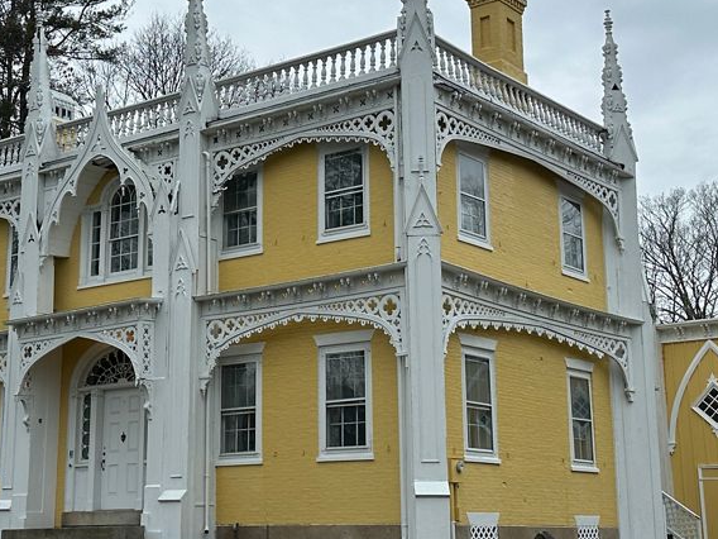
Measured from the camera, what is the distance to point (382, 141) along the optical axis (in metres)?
20.1

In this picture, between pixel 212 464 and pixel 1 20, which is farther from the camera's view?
pixel 1 20

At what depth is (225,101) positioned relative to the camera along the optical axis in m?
22.4

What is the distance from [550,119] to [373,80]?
4920 mm

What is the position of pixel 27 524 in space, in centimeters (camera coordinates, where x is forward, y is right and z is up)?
(2245, -604, -464)

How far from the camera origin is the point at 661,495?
24.2 meters

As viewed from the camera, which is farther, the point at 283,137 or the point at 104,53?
the point at 104,53

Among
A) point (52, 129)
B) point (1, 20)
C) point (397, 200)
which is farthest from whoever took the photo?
point (1, 20)

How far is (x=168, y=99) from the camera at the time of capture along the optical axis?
917 inches

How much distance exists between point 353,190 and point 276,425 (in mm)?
4147

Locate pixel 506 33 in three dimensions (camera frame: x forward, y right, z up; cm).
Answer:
(2531, 297, 478)

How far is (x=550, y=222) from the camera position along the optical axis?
2368cm

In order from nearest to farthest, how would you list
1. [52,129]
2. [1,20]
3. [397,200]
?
[397,200]
[52,129]
[1,20]

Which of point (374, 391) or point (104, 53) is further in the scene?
point (104, 53)

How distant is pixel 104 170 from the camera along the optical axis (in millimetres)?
23493

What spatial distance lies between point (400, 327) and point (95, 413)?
23.7 feet

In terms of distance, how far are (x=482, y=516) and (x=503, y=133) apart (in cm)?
676

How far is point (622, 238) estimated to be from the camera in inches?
991

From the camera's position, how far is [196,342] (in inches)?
834

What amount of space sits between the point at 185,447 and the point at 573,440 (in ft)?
23.6

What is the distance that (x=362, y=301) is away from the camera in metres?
19.7

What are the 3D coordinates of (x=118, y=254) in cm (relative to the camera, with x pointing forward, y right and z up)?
(2360, -461, 28)

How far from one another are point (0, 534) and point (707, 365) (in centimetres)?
1615
